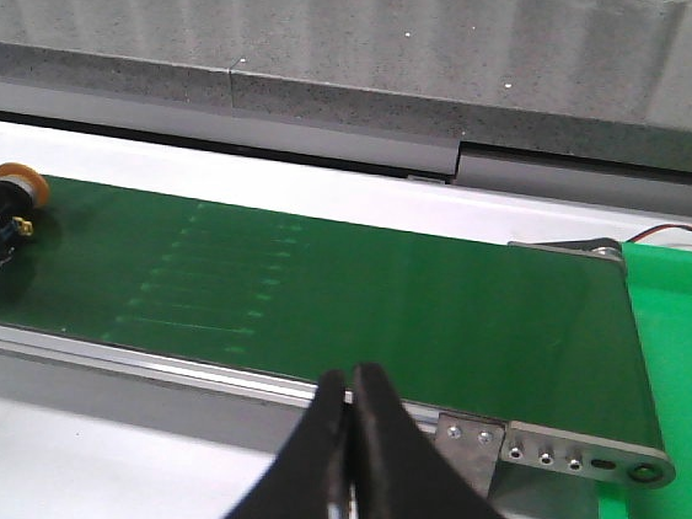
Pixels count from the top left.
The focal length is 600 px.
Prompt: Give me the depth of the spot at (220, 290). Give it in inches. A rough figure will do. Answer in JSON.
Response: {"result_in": 15}

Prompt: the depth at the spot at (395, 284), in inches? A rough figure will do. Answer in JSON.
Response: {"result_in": 15}

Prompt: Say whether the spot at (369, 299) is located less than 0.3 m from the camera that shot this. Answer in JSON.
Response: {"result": false}

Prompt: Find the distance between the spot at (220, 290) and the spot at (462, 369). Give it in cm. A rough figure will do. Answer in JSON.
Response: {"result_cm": 15}

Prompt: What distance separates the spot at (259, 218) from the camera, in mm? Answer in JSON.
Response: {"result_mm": 432}

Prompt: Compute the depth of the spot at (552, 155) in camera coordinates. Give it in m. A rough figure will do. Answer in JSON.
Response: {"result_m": 0.59}

